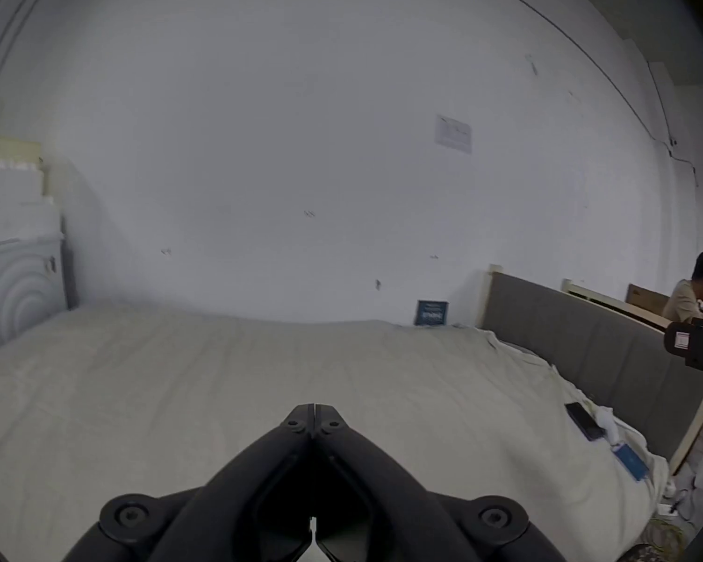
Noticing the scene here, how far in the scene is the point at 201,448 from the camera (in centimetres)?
36.3

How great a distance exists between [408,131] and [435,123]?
0.542 ft

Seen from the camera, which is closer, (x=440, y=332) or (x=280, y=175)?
(x=280, y=175)

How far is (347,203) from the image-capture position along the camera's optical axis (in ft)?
3.704

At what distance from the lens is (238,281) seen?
108.9cm

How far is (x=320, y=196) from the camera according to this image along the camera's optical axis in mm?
1098

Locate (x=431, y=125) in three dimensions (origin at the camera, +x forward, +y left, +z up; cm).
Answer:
(113.4, -41.2, 75.8)

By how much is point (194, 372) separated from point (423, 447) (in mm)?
594

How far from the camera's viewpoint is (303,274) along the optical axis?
114.7cm

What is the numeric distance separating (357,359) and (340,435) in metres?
0.772

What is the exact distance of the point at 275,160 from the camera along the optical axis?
1.024 m

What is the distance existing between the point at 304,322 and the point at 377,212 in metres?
0.596

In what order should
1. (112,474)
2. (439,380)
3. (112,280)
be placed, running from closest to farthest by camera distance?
(112,474), (439,380), (112,280)

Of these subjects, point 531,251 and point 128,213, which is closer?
point 128,213

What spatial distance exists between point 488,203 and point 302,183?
3.155 feet

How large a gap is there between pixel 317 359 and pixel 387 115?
1094mm

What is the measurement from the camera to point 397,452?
453mm

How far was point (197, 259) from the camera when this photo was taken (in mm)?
1031

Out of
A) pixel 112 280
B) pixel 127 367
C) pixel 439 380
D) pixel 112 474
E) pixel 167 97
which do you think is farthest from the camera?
pixel 112 280

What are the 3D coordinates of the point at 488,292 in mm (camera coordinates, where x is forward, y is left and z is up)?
(1277, -714, -52)

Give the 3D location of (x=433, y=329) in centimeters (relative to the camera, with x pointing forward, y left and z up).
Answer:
(120.8, -39.1, -22.5)

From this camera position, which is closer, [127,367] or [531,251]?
[127,367]

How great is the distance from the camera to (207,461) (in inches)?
13.40
